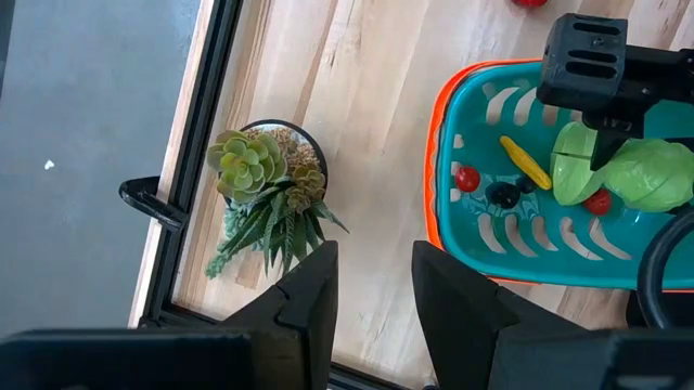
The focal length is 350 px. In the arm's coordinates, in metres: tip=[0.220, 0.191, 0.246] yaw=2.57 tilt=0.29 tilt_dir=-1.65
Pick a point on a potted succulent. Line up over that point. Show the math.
Potted succulent: at (266, 158)
Where the gripper would land: (395, 194)
Error right in the image ≈ -0.109 m
Error up in the image ≈ 0.036 m
Image right, in the arm's axes = (cos(yaw), sin(yaw)) = (cos(2.57), sin(2.57)) = (-0.841, 0.541)
Image up, in the arm's axes = (-sin(yaw), cos(yaw)) = (-0.541, -0.841)
Move = error right × image right + error up × image up = -0.109 × (-0.841, 0.541) + 0.036 × (-0.541, -0.841) = (0.072, -0.089) m
New position = tip + move = (0.220, 0.191) + (0.072, -0.089) = (0.292, 0.102) m
Length of the move = √(0.072² + (-0.089)²) = 0.114 m
Lined up before the move (within 0.02 m)? 0.114 ≥ 0.02, so no
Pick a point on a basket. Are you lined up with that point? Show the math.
Basket: at (538, 243)
Where the gripper would land: (395, 194)
Error right in the image ≈ 0.137 m
Error up in the image ≈ -0.044 m
Image right, in the arm's axes = (cos(yaw), sin(yaw)) = (cos(2.57), sin(2.57)) = (-0.841, 0.541)
Image up, in the arm's axes = (-sin(yaw), cos(yaw)) = (-0.541, -0.841)
Move = error right × image right + error up × image up = 0.137 × (-0.841, 0.541) + (-0.044) × (-0.541, -0.841) = (-0.091, 0.111) m
New position = tip + move = (0.220, 0.191) + (-0.091, 0.111) = (0.129, 0.302) m
Length of the move = √((-0.091)² + 0.111²) = 0.144 m
Lined up (within 0.02 m)? 0.144 ≥ 0.02, so no
